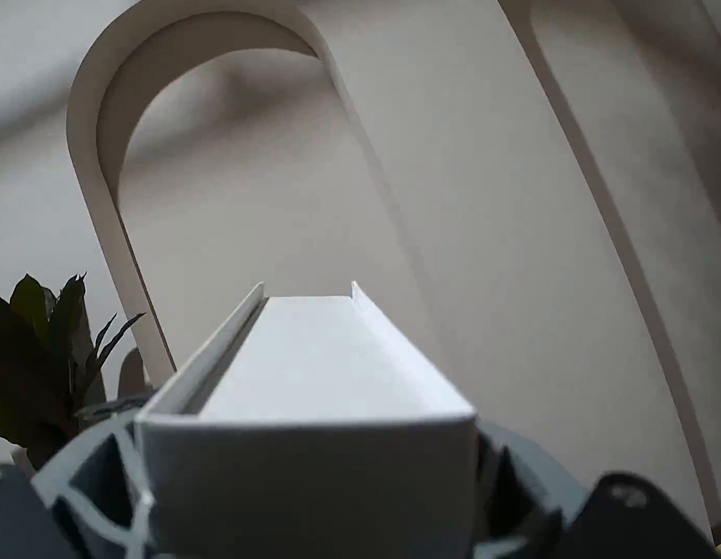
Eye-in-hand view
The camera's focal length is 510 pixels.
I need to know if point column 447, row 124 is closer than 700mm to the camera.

no

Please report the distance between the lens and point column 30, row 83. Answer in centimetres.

131.9cm

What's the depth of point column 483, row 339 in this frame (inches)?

53.0in

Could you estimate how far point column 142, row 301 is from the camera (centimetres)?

145.4cm

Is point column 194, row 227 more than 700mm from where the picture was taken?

yes

